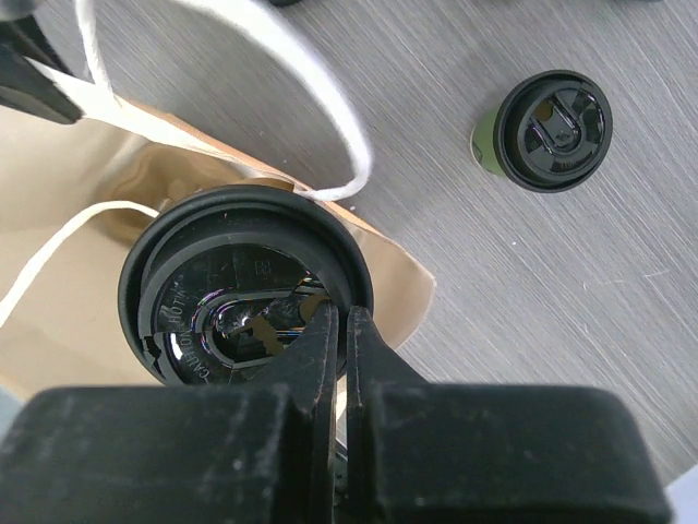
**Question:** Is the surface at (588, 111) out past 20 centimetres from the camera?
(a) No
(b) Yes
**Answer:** b

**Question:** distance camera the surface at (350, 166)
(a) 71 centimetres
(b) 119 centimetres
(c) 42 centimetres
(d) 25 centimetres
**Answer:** c

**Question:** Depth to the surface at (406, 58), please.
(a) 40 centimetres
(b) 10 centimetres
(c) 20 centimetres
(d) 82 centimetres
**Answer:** a

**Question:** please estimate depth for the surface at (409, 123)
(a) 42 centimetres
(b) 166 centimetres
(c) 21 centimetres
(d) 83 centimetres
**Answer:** a

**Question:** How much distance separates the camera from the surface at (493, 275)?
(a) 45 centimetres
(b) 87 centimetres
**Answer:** a

